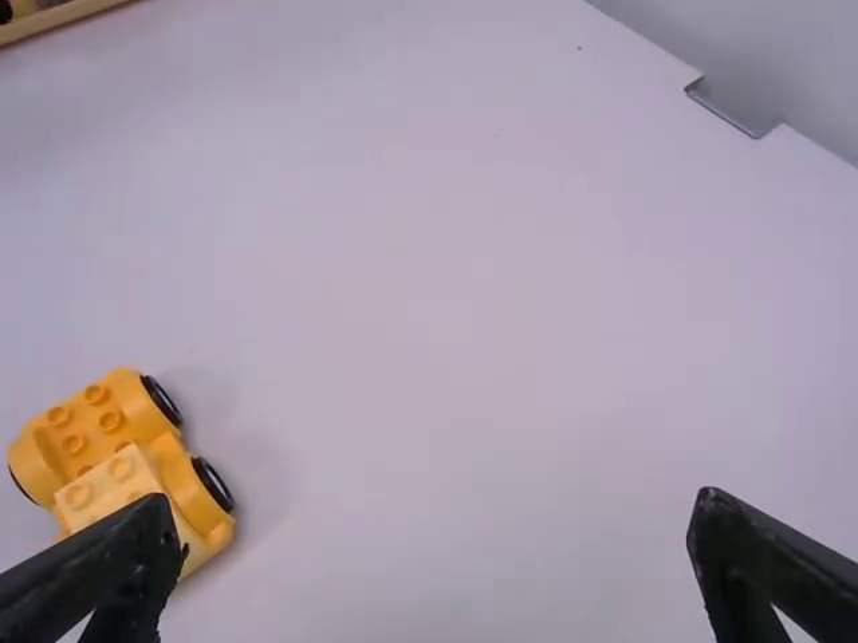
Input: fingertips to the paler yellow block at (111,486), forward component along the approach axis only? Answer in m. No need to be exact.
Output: Estimated 0.08 m.
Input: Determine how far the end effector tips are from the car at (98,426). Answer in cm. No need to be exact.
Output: About 19 cm.
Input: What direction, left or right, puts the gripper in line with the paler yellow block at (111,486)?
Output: Looks like left.
